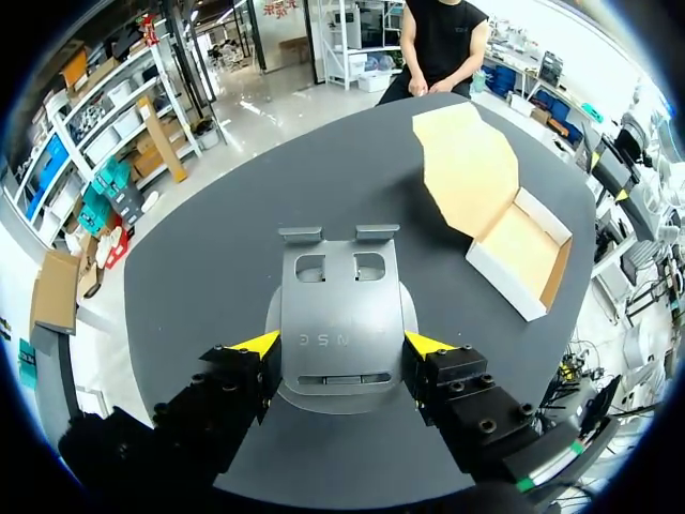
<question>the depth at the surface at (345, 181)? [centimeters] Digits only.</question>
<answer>38.0</answer>
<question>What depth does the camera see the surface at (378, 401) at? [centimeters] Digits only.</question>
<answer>8.9</answer>
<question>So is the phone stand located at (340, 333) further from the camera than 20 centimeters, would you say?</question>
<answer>No</answer>
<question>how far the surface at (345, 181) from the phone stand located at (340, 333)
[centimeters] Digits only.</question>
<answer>32.8</answer>
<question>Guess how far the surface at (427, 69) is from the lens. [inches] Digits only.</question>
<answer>34.1</answer>
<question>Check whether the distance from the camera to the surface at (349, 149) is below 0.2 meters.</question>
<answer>No</answer>
